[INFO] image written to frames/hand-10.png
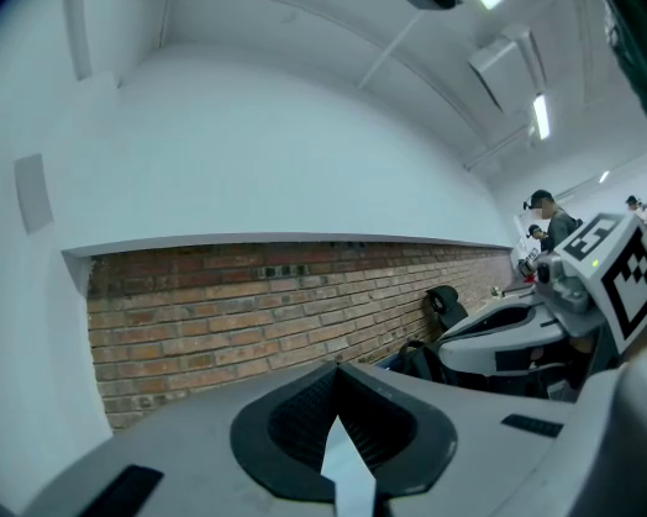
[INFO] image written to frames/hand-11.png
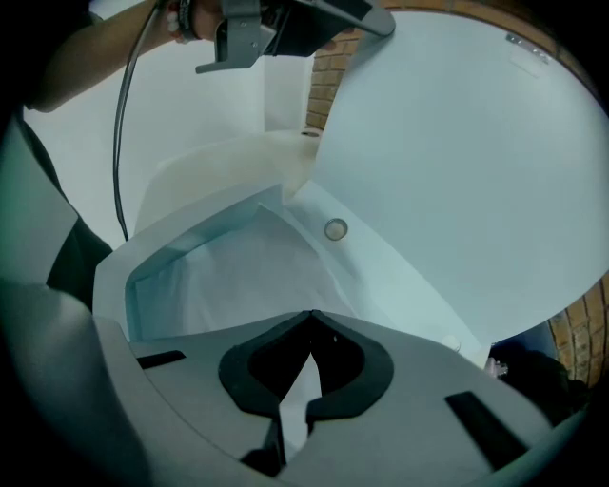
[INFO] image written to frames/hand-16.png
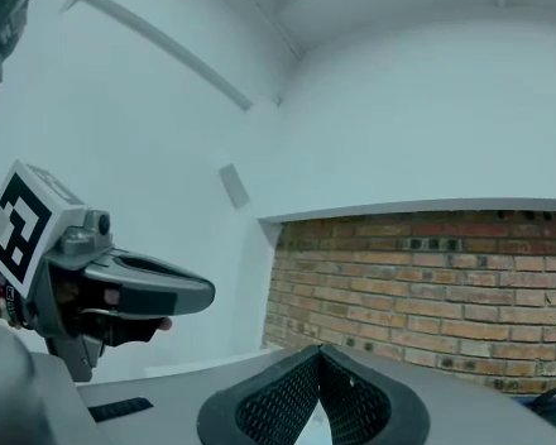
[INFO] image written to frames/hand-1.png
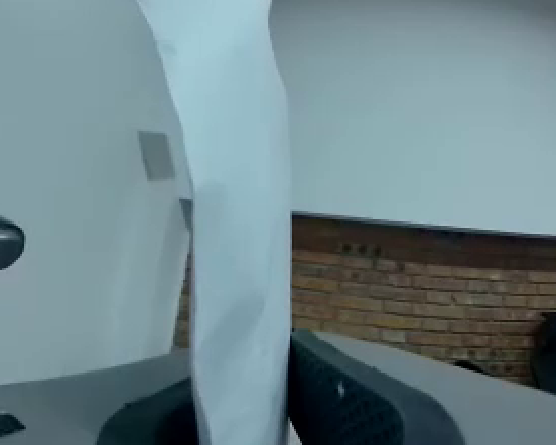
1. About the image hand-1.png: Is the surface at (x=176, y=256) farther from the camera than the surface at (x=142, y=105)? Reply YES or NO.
YES
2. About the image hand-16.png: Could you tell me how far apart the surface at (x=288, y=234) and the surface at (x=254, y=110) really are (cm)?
79.4
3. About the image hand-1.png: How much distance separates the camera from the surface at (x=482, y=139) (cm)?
114.1
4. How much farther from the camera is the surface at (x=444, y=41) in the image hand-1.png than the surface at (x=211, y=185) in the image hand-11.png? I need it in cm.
100.2
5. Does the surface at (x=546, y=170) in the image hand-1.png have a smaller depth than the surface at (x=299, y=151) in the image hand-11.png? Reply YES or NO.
NO
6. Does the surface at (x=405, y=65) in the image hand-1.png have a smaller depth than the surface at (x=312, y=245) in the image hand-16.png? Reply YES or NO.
NO
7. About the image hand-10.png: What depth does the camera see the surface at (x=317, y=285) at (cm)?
80.7
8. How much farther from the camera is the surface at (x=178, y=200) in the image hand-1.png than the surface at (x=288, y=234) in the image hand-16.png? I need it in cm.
28.6
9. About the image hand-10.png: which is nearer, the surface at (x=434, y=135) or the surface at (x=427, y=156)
surface at (x=427, y=156)
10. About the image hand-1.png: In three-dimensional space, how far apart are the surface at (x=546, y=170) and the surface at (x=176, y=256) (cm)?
171.6
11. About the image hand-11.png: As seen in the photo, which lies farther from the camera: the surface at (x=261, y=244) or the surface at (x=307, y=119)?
surface at (x=307, y=119)
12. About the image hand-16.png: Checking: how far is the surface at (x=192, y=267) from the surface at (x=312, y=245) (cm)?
57.2
